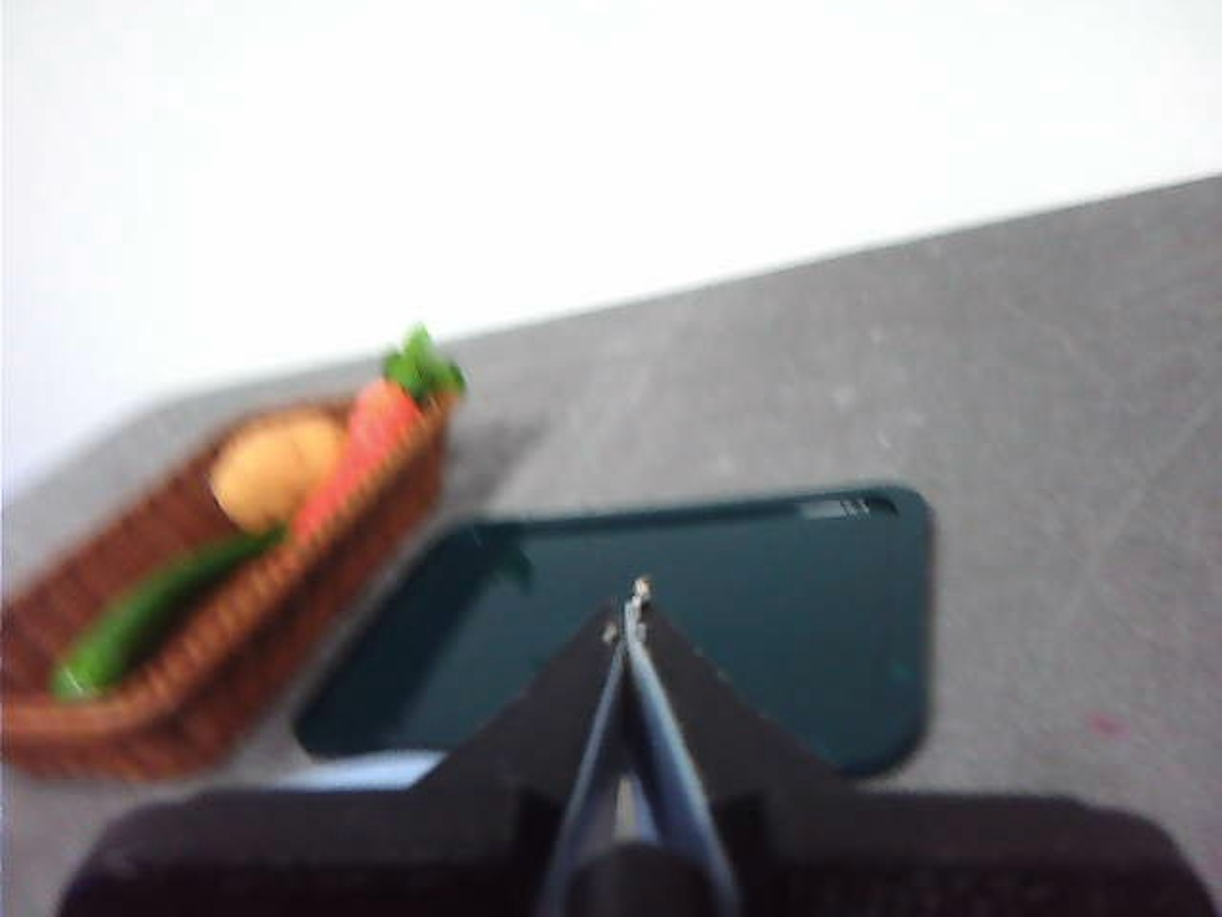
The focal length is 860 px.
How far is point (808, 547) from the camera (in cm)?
38.4
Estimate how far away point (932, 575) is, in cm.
34.9
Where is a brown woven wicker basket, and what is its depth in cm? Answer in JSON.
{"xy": [188, 702], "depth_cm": 34.8}
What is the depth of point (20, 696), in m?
0.442
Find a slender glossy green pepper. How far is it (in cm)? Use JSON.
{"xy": [138, 619], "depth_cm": 44.3}
